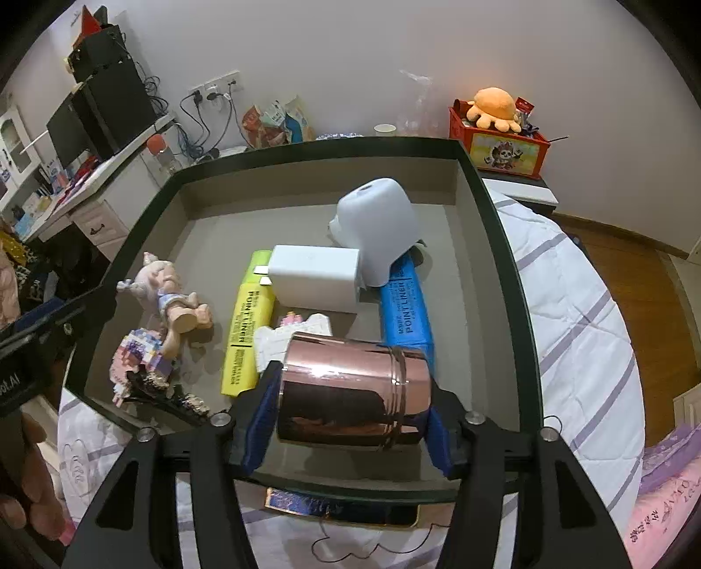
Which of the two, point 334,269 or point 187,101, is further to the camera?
point 187,101

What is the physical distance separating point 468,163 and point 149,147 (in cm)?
104.9

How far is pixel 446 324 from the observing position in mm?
160

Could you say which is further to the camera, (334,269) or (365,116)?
(365,116)

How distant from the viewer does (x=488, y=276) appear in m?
0.142

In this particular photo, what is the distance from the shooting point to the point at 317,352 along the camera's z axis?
0.304ft

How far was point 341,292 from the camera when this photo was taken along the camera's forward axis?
149 mm

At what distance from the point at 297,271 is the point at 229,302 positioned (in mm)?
78

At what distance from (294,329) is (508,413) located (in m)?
0.115

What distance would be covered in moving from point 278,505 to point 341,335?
10.8 centimetres

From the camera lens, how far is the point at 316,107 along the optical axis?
826 mm

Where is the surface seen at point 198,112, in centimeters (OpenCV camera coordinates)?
(-62.3, -79.5, 81.1)

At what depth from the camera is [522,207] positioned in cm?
21.0

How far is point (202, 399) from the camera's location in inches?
5.47

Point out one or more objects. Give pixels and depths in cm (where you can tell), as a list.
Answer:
- copper can [353,401]: 8.5 cm
- white block toy [281,342]
- blue marker [408,311]: 15.1 cm
- bed cover [578,307]
- tray [488,212]: 14.0 cm

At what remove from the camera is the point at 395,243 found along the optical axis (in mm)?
158

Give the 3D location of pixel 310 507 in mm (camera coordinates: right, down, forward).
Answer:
(-18, 104, 106)

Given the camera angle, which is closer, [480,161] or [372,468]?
[372,468]
